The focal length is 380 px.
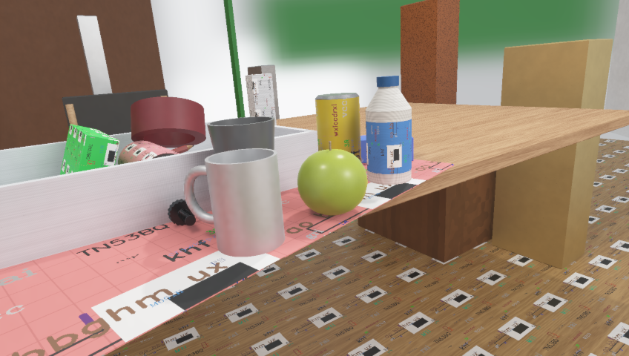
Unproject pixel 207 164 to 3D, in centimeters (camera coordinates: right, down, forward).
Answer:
(-9.4, -1.2, 33.3)

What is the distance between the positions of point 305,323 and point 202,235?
1.10 m

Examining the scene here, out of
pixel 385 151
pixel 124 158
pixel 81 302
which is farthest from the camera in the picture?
pixel 124 158

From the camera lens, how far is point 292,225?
405 mm

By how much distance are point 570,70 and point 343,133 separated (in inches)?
52.41

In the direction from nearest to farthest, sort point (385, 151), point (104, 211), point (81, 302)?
point (81, 302) < point (104, 211) < point (385, 151)

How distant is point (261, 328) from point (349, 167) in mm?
1150

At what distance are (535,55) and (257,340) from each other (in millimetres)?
1532

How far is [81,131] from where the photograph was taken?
1.576ft

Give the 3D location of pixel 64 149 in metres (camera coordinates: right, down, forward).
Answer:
(-0.401, -0.046, 0.610)

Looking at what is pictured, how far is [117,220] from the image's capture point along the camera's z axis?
0.41m

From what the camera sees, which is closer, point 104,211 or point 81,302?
point 81,302

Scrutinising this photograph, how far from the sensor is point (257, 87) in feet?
2.42

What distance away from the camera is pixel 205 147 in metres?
0.75

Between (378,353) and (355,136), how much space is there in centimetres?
91.9

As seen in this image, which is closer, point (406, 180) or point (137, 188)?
point (137, 188)

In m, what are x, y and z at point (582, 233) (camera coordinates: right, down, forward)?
(1.183, 0.244, 1.678)

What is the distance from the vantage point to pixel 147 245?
1.254 ft

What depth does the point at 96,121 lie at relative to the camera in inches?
64.69

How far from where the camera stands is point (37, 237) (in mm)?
365

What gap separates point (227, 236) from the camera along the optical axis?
34.1cm

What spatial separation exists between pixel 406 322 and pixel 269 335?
48.7cm
